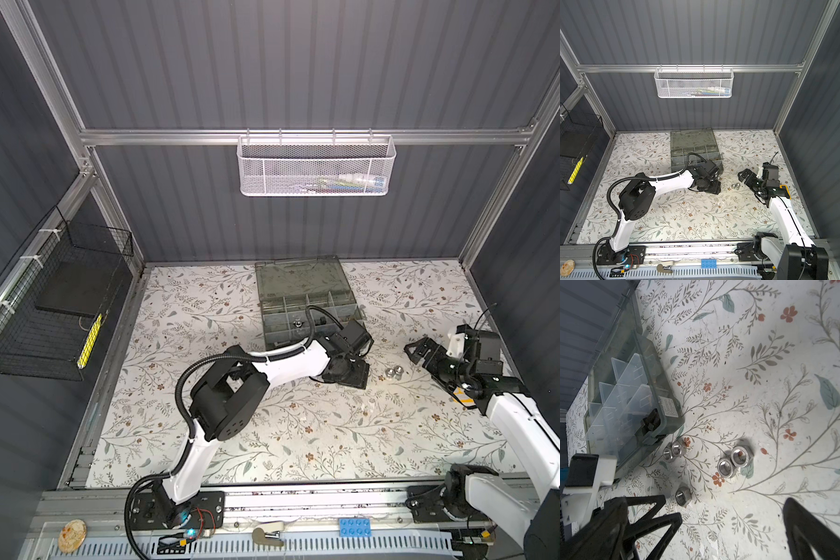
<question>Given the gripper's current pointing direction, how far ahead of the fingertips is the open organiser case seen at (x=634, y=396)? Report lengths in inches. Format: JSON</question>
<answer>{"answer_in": 6.8}</answer>
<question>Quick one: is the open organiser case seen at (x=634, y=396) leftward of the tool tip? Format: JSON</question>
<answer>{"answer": true}</answer>
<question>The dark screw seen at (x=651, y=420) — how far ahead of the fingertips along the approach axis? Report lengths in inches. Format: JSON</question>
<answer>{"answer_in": 7.8}</answer>
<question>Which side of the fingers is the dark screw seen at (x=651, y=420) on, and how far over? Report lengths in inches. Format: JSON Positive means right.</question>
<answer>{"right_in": -3.9}</answer>
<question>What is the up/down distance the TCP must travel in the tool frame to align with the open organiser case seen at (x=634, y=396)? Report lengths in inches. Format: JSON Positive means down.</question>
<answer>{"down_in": -0.1}</answer>
